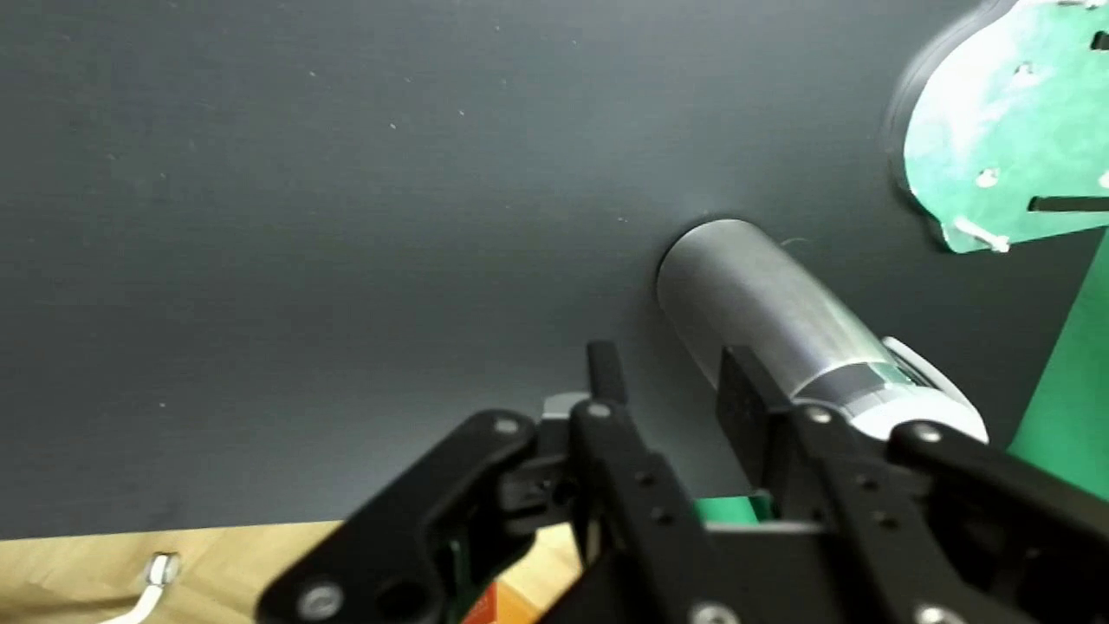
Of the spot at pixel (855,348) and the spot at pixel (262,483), the spot at pixel (855,348) is higher.
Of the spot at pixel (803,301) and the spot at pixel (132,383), the spot at pixel (132,383) is lower.
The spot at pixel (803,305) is 142 mm above the table.
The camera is 434 mm above the table.
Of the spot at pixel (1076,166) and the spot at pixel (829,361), the spot at pixel (1076,166) is lower.
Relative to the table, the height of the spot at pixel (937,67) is 16 mm.
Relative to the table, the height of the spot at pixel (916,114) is 17 mm.
